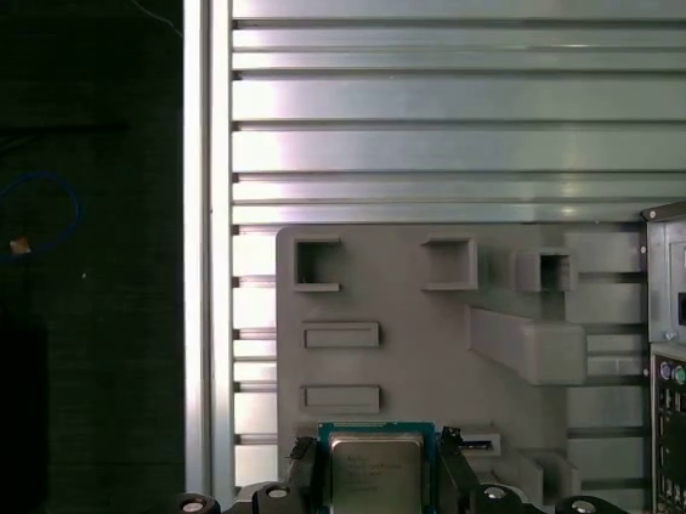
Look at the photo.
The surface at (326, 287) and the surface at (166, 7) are 1208mm apart.
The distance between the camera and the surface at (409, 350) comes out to 359mm.
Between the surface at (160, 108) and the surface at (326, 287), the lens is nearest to the surface at (326, 287).
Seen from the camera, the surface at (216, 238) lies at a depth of 370mm.
